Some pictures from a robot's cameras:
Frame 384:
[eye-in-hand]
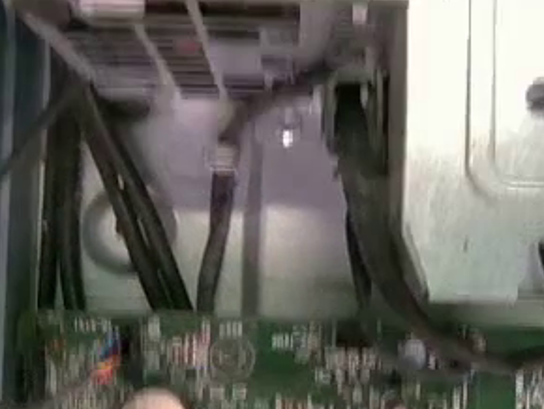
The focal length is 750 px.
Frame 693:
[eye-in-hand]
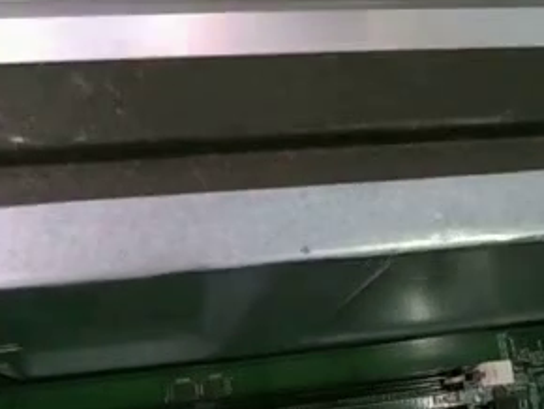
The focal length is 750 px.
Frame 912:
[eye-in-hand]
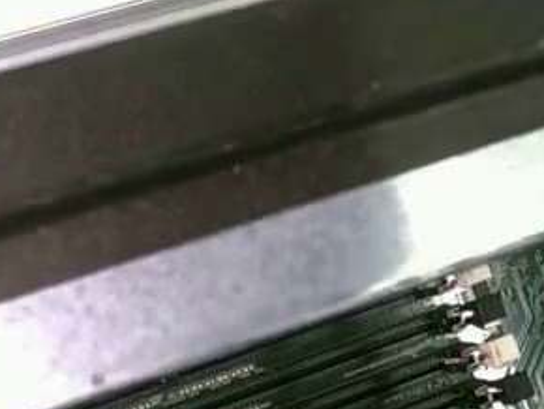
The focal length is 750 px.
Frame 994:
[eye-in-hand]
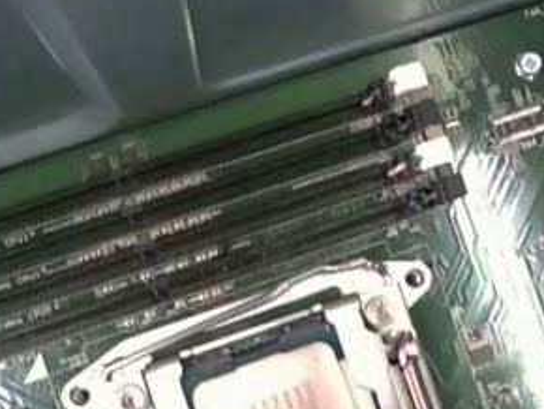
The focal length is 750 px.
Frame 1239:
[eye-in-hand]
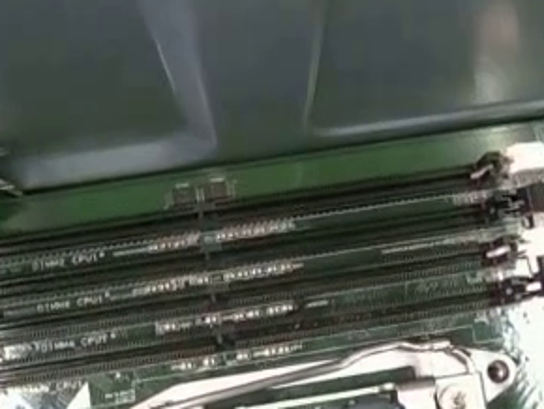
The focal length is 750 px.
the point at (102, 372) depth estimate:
7.1 inches
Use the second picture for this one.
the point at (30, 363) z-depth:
7.2 inches
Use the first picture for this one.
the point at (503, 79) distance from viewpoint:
5.1 inches
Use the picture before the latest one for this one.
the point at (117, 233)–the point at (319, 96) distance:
2.6 inches
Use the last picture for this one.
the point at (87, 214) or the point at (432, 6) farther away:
The point at (87, 214)
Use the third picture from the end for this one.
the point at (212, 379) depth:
7.2 inches
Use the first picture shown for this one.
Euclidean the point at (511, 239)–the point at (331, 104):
1.8 inches
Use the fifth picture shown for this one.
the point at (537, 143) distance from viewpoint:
6.9 inches
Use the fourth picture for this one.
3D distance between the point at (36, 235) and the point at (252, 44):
3.0 inches
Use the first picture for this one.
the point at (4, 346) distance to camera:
7.9 inches
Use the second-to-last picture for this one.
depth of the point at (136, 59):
6.5 inches
